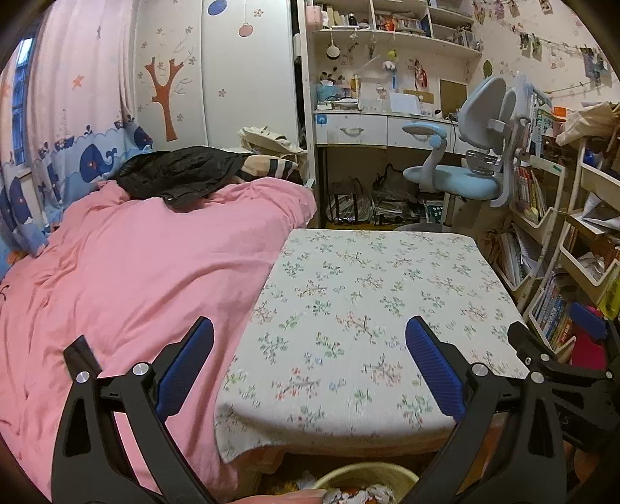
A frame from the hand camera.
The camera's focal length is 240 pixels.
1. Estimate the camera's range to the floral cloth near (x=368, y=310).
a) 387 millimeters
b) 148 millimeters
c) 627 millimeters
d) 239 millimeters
a)
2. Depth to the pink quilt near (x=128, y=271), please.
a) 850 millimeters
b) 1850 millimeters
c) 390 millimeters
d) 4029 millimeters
c)
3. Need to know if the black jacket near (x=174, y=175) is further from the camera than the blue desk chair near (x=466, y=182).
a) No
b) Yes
b)
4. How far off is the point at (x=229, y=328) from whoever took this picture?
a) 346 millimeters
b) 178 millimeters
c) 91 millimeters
a)
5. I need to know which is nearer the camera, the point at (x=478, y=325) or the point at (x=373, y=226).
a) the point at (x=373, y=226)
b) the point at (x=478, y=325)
b)
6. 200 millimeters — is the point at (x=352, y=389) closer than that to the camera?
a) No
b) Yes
a)
